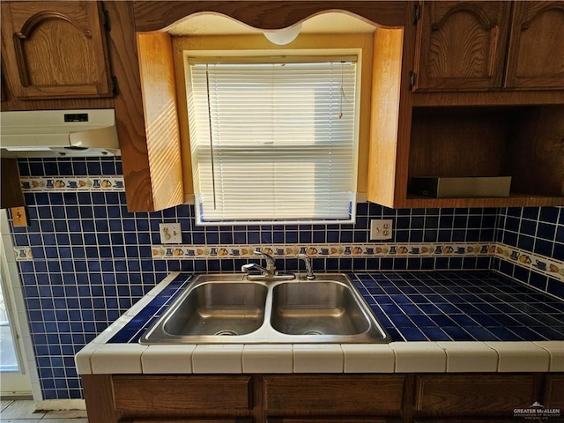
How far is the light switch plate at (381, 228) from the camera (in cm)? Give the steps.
Edges: (369, 230), (392, 230)
Physical size ≈ 12.4 cm
Size in pixels = 392 - 369 = 23 px
Focal length ≈ 250 px
Depth = focal length · physical size / size in pixels = 250 · 12.4 / 23 = 134.8 cm
